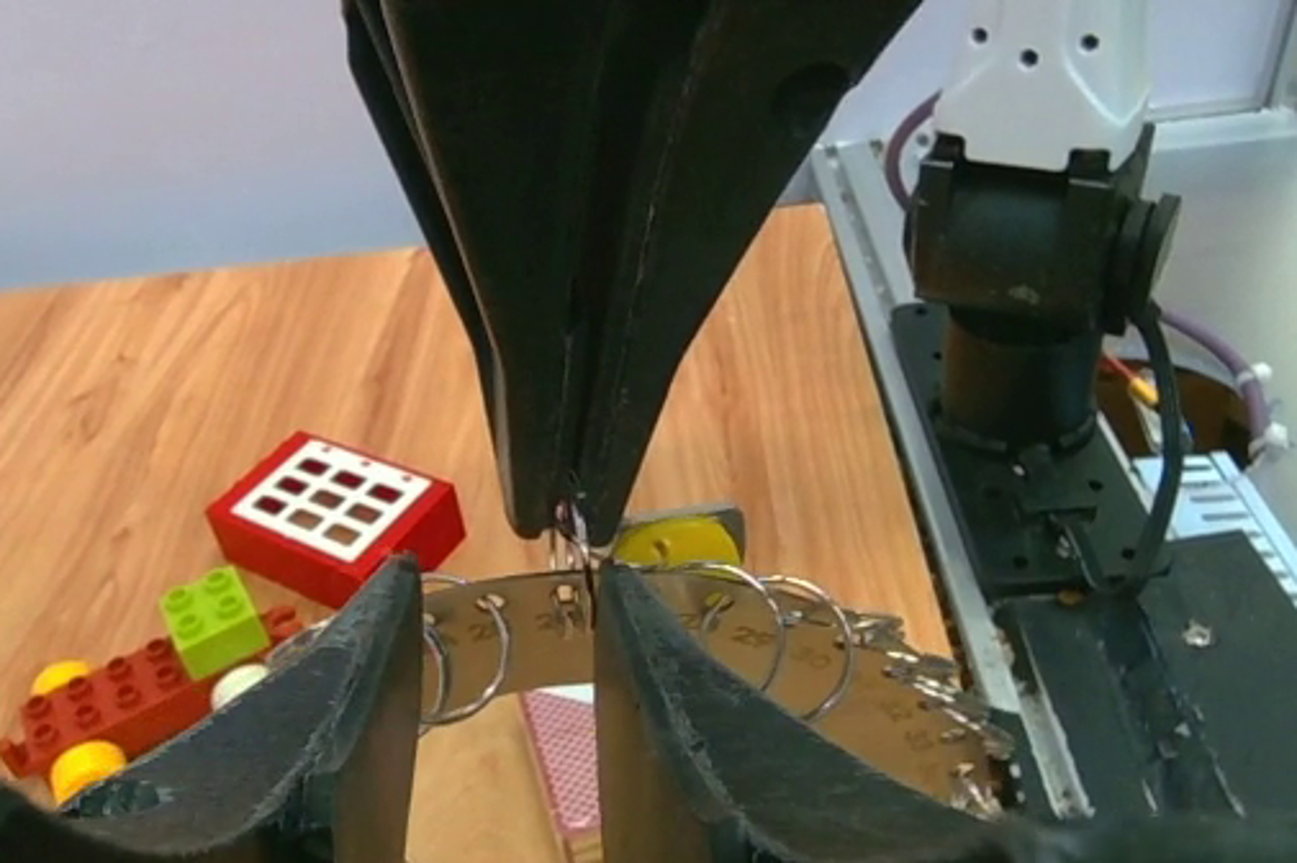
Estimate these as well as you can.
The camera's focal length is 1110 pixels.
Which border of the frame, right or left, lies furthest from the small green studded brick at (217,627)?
right
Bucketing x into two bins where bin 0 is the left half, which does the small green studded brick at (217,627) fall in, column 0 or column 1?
column 0
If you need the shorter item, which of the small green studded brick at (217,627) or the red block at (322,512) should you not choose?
the red block
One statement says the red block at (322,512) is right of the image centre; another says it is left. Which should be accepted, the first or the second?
the second
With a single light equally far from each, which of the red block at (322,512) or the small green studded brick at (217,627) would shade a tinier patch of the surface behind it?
the small green studded brick
